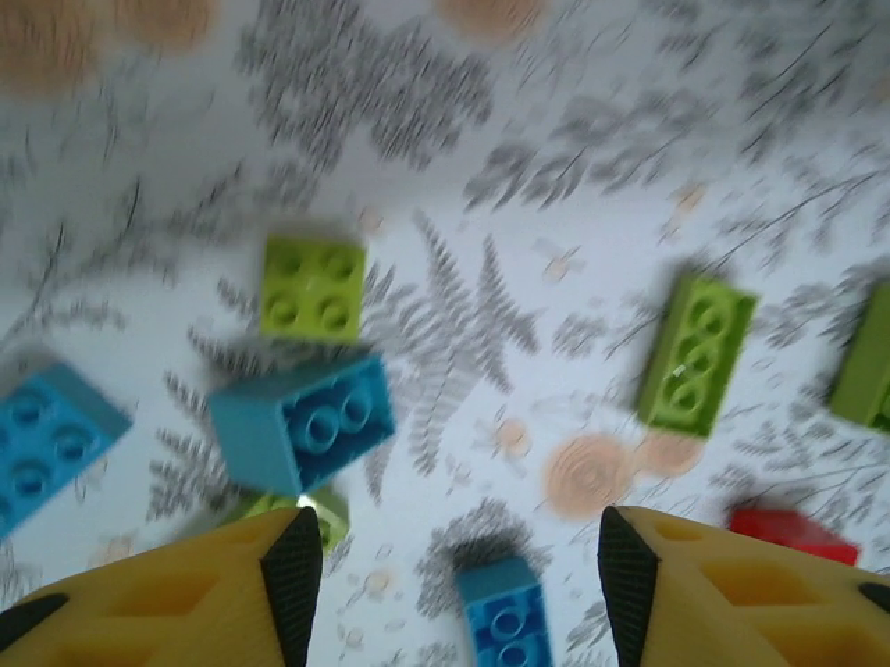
Is the green lego @ column 709, row 316 sitting left or right of the blue brick @ column 292, row 427 in the photo?
A: left
B: right
B
How should the gripper move laterally to line up with the red lego @ column 780, row 527: to the right or to the left?
A: left
B: right
B
Does pushing the gripper 16 centimeters ahead make its fingertips undershoot the blue brick @ column 292, row 427?
A: No
B: Yes
A
To put the green lego @ column 709, row 316 at the red lego @ column 780, row 527, which way in the frame must it move? Choose up or down.
A: down
B: up
A
Would the gripper's fingertips stop short of the red lego @ column 780, row 527 on a forward move of 5 centimeters?
A: Yes
B: No
A
